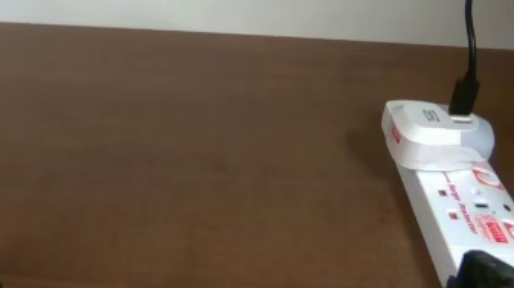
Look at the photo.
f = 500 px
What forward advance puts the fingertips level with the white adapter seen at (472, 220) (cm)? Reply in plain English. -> In the gripper's forward direction, the gap from the tips to the white adapter seen at (472, 220) measures 17.9 cm.
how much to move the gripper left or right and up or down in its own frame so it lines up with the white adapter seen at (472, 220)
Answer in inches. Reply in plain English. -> The in-plane displacement from the gripper axis to the white adapter seen at (472, 220) amounts to 6.2 in to the right and 5.3 in down.
